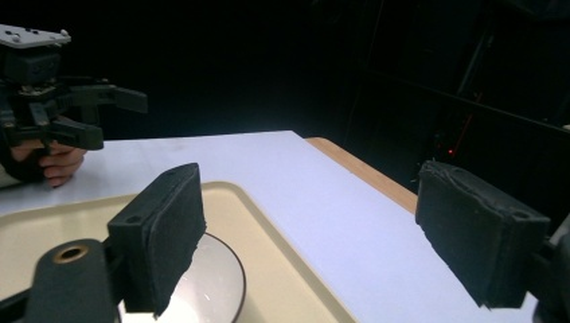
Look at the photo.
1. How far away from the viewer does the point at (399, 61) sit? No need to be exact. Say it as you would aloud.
one hundred forty-five centimetres
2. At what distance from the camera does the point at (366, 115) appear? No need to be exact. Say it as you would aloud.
one hundred fifty-one centimetres
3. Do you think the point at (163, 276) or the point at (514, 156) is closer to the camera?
the point at (163, 276)
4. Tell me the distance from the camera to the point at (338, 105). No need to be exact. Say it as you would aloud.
one hundred thirty-two centimetres
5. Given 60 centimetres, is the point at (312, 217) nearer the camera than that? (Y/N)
Y
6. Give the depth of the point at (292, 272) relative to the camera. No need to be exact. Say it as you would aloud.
thirty centimetres
